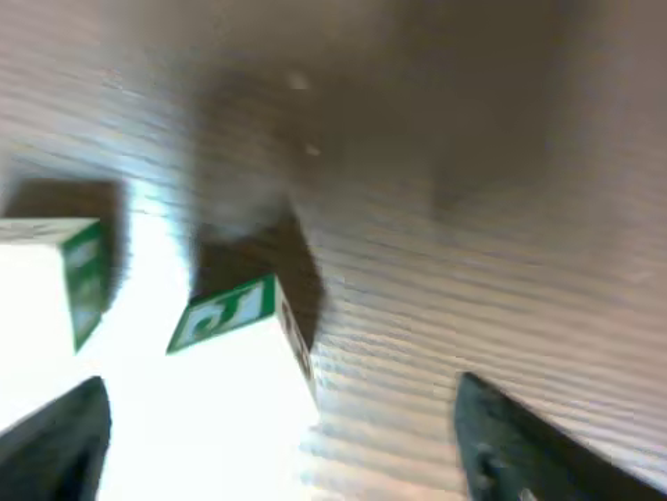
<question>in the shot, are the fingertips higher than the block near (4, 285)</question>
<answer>No.</answer>
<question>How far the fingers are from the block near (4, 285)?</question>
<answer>The gap is 69 mm.</answer>
